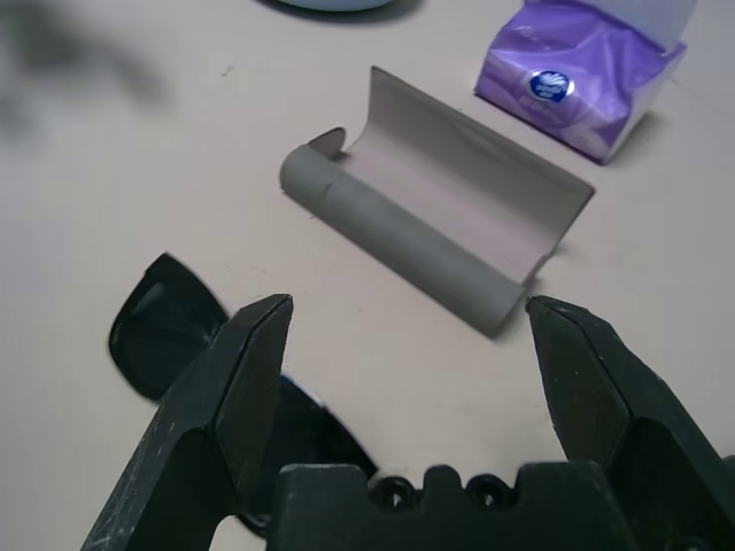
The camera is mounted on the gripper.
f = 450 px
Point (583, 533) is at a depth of 5.3 centimeters.
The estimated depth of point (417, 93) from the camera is 26.8 centimeters.
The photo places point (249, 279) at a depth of 23.5 centimeters.
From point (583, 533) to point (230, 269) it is 21.1 centimeters.
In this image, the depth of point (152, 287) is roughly 21.1 centimeters.
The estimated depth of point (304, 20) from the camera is 40.8 centimeters.
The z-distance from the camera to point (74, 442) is 17.8 centimeters.
